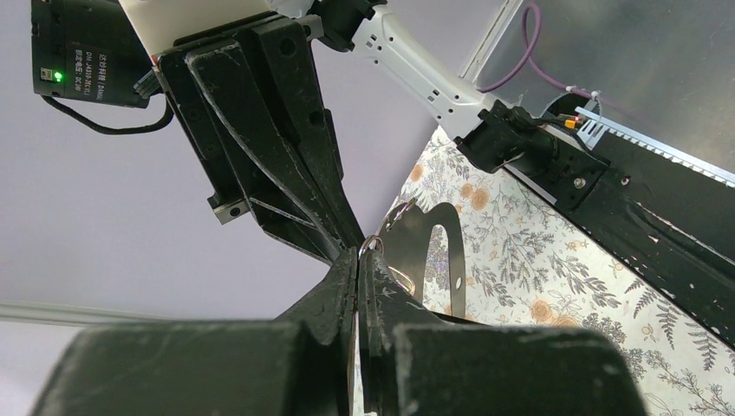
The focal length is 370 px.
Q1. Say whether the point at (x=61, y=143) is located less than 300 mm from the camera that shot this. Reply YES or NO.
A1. NO

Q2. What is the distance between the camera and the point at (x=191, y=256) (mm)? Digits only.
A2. 838

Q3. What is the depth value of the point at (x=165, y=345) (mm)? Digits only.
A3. 32

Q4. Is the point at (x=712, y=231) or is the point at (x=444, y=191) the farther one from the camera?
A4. point at (x=444, y=191)

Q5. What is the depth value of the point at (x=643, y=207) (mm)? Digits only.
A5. 421

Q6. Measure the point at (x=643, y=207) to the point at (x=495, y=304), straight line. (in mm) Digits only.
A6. 239

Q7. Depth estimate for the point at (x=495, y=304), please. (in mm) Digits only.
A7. 567

